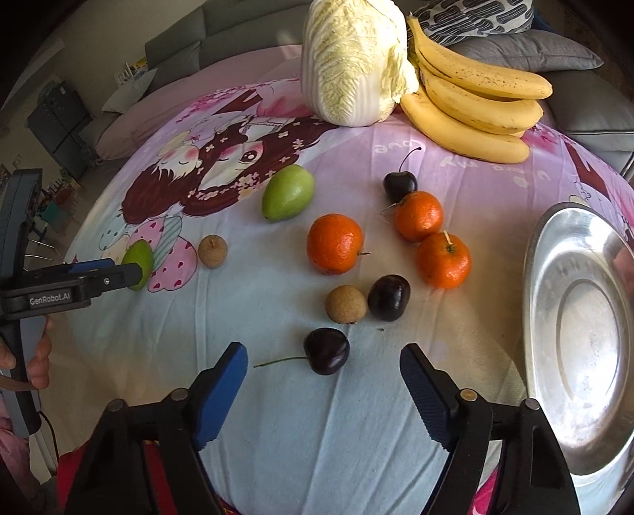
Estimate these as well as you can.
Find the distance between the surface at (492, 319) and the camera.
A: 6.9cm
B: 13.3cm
B
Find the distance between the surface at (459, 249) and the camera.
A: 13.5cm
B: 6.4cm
A
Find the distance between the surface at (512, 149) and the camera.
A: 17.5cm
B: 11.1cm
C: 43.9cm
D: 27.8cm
A
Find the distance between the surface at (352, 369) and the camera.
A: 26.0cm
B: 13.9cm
B
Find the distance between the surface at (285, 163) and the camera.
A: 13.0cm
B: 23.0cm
B
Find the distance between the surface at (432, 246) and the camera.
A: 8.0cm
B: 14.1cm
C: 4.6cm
B
